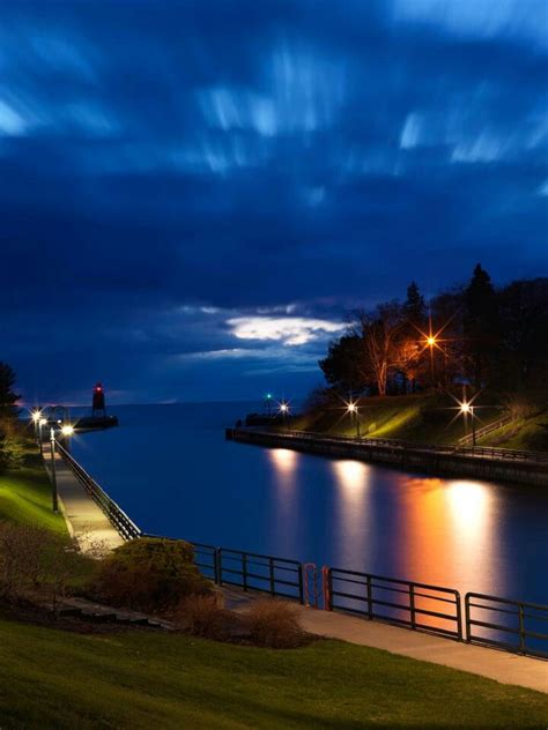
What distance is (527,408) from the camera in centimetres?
7362

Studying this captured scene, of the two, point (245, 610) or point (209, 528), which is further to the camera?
point (209, 528)

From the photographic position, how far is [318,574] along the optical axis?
105 feet

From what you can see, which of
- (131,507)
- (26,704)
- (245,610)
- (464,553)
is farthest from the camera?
(131,507)

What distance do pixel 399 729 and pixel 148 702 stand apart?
3.19 meters

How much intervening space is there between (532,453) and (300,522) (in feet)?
69.4

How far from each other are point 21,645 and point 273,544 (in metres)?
32.1

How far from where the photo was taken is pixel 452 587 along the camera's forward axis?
29031 mm

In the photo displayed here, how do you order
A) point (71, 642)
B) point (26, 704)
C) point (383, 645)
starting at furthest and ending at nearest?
point (383, 645) → point (71, 642) → point (26, 704)

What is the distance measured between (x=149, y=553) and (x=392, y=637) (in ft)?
17.9

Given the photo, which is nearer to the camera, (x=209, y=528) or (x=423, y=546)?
(x=423, y=546)

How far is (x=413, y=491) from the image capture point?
59.8 meters

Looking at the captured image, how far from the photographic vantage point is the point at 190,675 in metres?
11.8

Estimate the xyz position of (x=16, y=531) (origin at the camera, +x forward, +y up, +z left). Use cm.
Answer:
(1681, -329, 506)

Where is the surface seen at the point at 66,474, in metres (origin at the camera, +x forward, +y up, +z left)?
(65.00, -8.31, 15.78)

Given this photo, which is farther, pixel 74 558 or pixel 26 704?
pixel 74 558

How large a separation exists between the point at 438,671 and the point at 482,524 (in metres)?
30.1

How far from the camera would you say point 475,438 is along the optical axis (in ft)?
257

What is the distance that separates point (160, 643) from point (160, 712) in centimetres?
552

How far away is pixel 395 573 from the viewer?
1297 inches

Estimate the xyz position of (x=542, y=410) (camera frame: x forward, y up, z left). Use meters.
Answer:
(72.56, -3.88, -22.82)

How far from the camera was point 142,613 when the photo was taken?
17.3 meters

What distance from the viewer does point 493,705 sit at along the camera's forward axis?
11.7m
